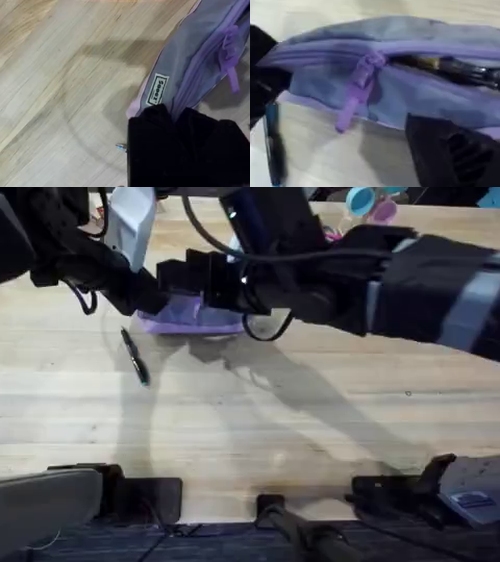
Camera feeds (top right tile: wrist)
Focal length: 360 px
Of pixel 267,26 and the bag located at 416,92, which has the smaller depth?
bag located at 416,92
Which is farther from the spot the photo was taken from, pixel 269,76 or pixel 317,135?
pixel 317,135
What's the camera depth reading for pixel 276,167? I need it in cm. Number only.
37.8
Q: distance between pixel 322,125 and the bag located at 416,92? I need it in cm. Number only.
15.2
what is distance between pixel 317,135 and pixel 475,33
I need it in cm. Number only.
18.9
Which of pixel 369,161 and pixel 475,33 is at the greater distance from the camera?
pixel 369,161
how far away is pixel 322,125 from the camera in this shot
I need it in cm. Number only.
35.8
